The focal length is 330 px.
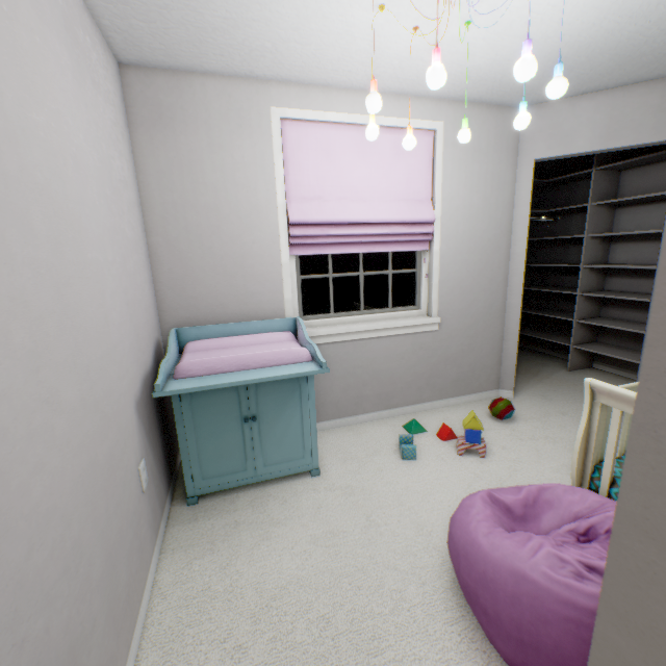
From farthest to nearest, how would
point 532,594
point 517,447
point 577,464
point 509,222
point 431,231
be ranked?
point 509,222
point 431,231
point 517,447
point 577,464
point 532,594

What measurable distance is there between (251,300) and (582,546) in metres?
2.14

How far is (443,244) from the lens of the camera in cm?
273

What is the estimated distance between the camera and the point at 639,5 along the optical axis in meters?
1.58

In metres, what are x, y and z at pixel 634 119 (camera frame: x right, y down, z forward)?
(2.17, -1.54, 2.40)

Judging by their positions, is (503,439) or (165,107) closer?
(165,107)

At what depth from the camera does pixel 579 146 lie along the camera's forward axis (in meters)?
2.57

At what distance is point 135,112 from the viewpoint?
1.95m

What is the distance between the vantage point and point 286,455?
210 cm

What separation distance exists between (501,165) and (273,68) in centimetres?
191

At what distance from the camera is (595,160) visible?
333 centimetres

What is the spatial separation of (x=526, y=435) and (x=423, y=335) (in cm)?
109

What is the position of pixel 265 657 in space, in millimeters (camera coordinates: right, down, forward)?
(-243, 1173, 1205)

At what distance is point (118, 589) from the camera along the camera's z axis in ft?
3.71

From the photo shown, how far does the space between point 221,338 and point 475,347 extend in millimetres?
2210

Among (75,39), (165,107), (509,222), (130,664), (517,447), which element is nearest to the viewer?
(130,664)

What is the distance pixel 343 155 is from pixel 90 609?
8.57 feet

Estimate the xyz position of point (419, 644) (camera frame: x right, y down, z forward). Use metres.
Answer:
(0.32, 1.15, 1.22)

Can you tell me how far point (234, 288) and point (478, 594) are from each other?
2058 mm

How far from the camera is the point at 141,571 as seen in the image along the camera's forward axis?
1.37m

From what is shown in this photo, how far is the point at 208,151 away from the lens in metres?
2.10

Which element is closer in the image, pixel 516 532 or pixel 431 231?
pixel 516 532
